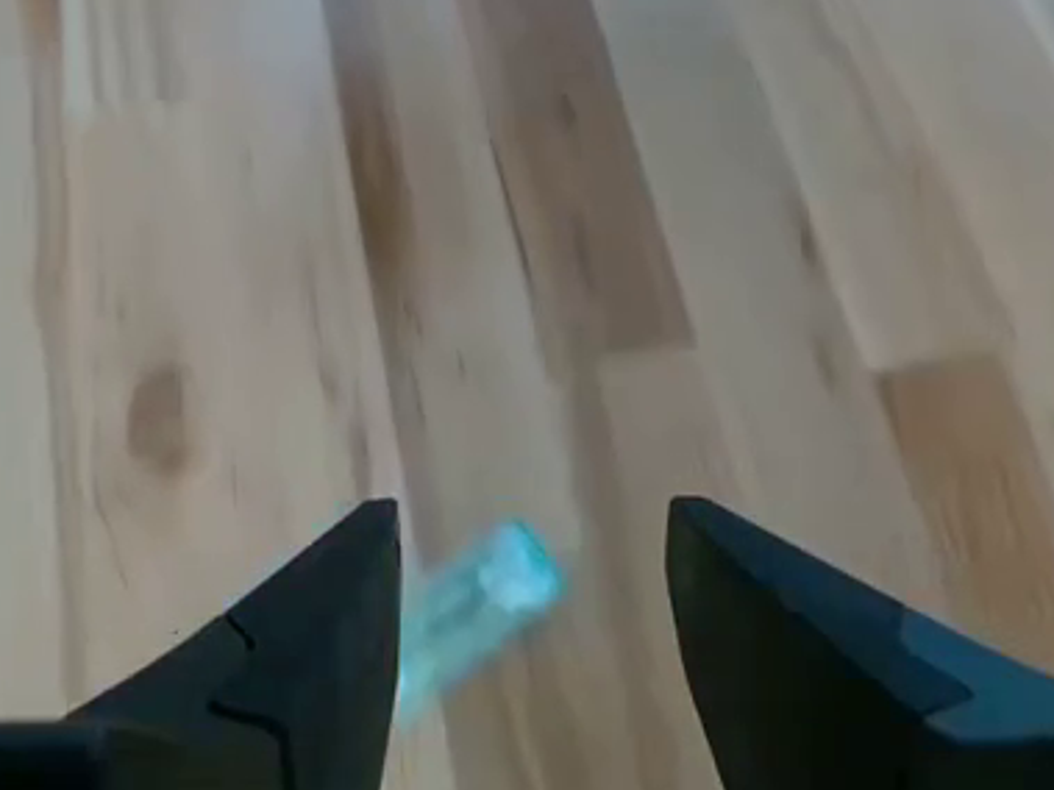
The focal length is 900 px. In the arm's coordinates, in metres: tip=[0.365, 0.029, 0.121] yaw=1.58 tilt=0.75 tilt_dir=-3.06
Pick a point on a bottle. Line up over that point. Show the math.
Bottle: pixel (474, 596)
Going straight down, the gripper lands at: (539, 646)
Gap right in the picture ≈ -0.015 m
Gap up in the picture ≈ 0.011 m
Picture right, in the arm's axes = (cos(yaw), sin(yaw)) = (cos(1.58), sin(1.58)) = (-0.009, 1.000)
Picture up, in the arm's axes = (-sin(yaw), cos(yaw)) = (-1.000, -0.009)
Move = gap right * picture right + gap up * picture up = -0.015 * (-0.009, 1.000) + 0.011 * (-1.000, -0.009) = (-0.011, -0.015) m
Target = tip + move = (0.365, 0.029) + (-0.011, -0.015) = (0.354, 0.014) m
Length of the move = sqrt((-0.011)^2 + (-0.015)^2) = 0.019 m
Lined up before the move (within 0.02 m)? 0.019 < 0.02, so yes
